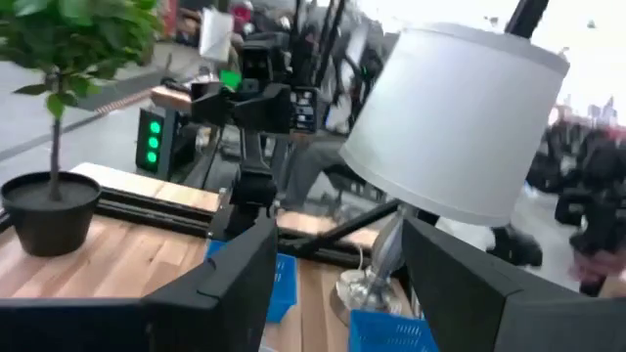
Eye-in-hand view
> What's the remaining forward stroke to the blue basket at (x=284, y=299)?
30.5 centimeters
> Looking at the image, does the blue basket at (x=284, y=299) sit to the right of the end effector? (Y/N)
N
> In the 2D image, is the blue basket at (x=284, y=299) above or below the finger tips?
below
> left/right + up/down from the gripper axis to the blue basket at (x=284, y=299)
6.0 centimeters left; 29.3 centimeters down
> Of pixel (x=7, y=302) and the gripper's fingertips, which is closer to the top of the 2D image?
the gripper's fingertips
